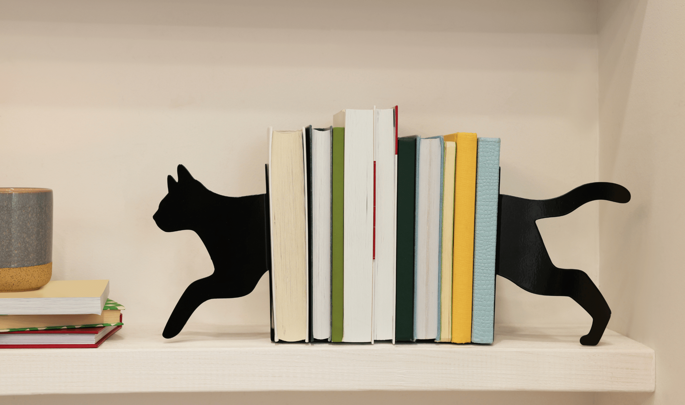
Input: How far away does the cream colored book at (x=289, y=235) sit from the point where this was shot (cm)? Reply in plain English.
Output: From the lens, the cream colored book at (x=289, y=235) is about 53.1 centimetres away.
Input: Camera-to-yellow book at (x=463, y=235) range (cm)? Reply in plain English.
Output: The depth of the yellow book at (x=463, y=235) is 53.8 centimetres.
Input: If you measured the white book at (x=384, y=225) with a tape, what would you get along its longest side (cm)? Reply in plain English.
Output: Lengthwise, the white book at (x=384, y=225) comes in at around 22.4 centimetres.
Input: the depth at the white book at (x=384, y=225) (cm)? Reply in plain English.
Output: The distance from the camera to the white book at (x=384, y=225) is 53.4 centimetres.
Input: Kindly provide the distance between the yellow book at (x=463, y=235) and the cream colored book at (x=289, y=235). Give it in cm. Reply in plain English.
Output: The segment joining the yellow book at (x=463, y=235) and the cream colored book at (x=289, y=235) has a length of 17.0 centimetres.
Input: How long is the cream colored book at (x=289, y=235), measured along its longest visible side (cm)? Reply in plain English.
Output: The object referred to as the cream colored book at (x=289, y=235) is roughly 20.3 centimetres long.
